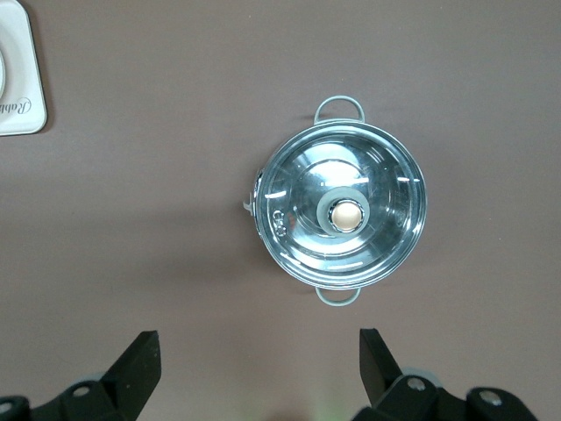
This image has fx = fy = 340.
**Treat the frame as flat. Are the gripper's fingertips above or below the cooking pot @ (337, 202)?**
below

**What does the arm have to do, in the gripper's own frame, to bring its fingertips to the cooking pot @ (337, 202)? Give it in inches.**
3.3 inches to the right, 1.6 inches up, 10.8 inches forward

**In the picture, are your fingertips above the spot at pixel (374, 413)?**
yes

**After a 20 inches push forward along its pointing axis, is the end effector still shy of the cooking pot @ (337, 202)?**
no

